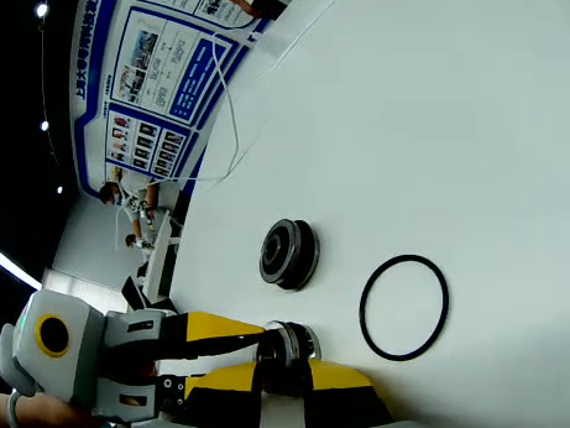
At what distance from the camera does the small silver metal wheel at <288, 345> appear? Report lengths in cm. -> 11.9 centimetres
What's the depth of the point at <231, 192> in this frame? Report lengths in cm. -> 36.9 centimetres
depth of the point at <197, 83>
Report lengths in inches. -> 88.3 inches
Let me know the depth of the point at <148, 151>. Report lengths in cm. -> 298.3 centimetres
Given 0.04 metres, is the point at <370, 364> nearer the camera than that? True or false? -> False
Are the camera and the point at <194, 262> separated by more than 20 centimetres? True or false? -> True
